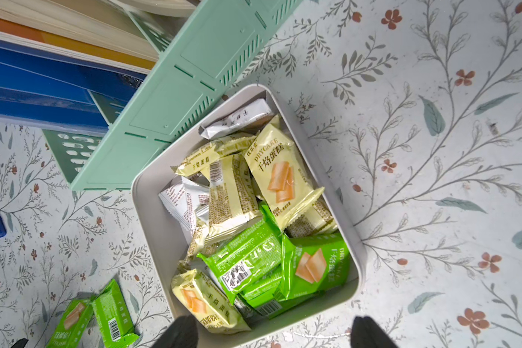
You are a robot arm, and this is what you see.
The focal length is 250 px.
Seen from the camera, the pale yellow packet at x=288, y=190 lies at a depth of 20.7 cm.
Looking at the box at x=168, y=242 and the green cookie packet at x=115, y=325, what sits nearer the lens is the box.
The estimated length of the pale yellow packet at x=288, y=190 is 7.5 cm.
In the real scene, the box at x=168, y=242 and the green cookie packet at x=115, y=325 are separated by 15.4 cm, point to point.
